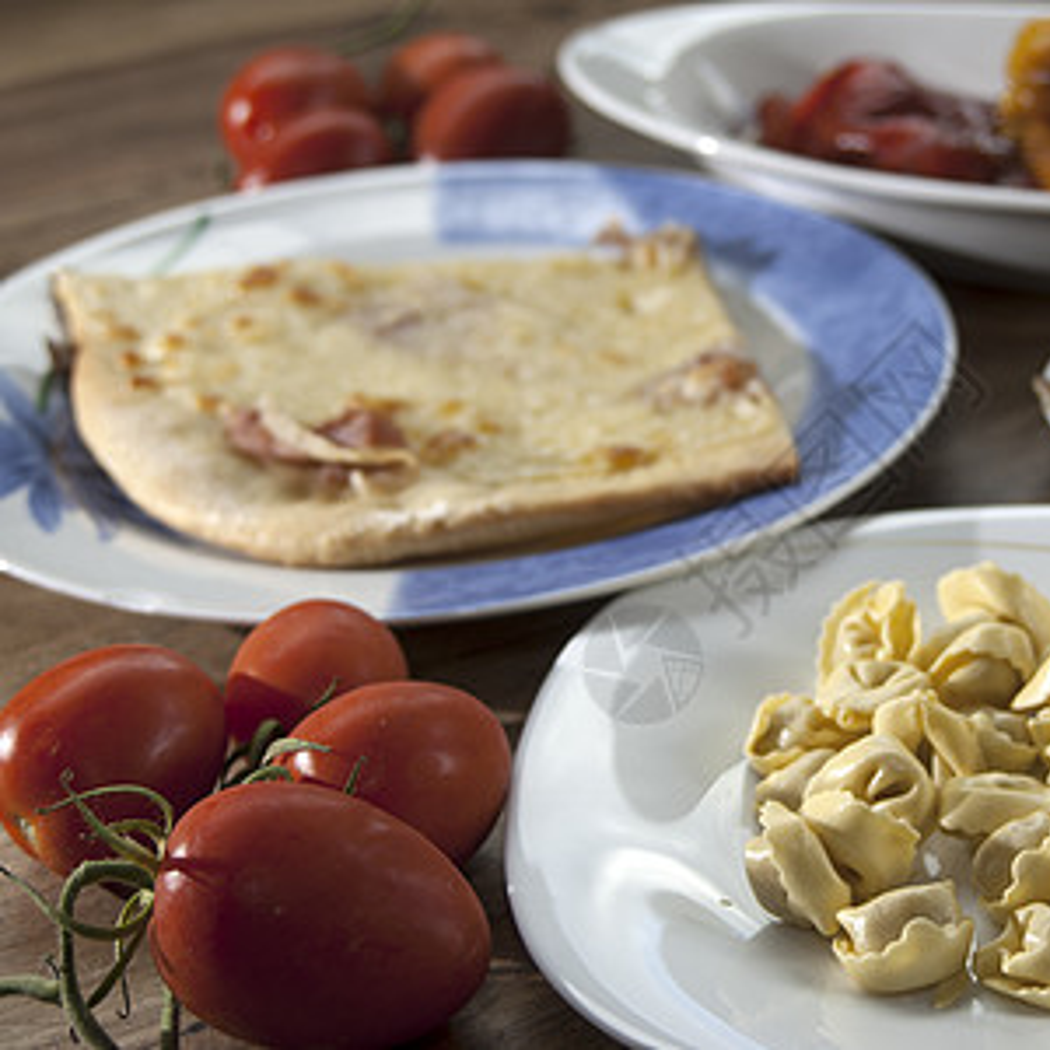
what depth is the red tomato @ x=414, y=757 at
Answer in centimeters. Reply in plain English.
Relative to the camera, the red tomato @ x=414, y=757 sits at a depth of 53.9 cm.
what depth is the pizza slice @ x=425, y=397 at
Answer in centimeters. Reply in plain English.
Relative to the camera, the pizza slice @ x=425, y=397 sits at a depth of 71.2 cm.
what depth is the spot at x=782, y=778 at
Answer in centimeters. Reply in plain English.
Relative to the camera, the spot at x=782, y=778 sits at a depth of 55.4 cm.
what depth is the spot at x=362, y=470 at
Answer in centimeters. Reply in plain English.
Relative to the camera, the spot at x=362, y=470 sits at a depth of 66.6 cm.
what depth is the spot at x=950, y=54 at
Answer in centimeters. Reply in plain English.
Relative to the camera, the spot at x=950, y=54 sits at a depth of 87.2 cm.
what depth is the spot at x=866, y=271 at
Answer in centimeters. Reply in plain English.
Relative to the camera, the spot at x=866, y=271 sits at a depth of 74.9 cm.
